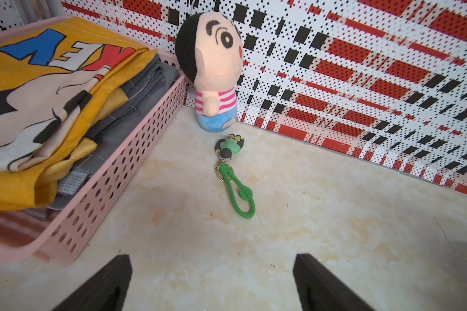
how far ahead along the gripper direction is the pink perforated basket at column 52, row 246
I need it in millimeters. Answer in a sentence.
To be level with the pink perforated basket at column 52, row 246, the gripper must still advance 39 mm.
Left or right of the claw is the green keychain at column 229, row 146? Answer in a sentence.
Relative to the end effector, the green keychain at column 229, row 146 falls on the right.
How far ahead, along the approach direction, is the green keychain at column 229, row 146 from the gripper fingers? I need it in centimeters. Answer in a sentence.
The green keychain at column 229, row 146 lies ahead of the gripper tips, along the gripper axis, by 23.5 cm.
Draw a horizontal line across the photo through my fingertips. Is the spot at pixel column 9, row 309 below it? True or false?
True.
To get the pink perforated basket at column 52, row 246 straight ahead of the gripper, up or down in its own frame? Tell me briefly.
Go down.
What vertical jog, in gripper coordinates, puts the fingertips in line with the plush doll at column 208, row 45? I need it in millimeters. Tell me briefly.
Move the gripper 106 mm up.
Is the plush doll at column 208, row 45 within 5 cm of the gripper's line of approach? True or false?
false
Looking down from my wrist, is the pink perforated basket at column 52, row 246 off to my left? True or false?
true
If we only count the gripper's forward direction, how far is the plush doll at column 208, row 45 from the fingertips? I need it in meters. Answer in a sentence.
Ignoring sideways offset, the plush doll at column 208, row 45 is ahead of the fingertips along the gripper's pointing direction by 0.219 m.
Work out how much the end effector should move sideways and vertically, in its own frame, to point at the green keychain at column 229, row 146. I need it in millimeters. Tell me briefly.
Move 32 mm to the right and 36 mm down.
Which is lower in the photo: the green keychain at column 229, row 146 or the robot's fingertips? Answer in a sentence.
The robot's fingertips are lower in the photo.
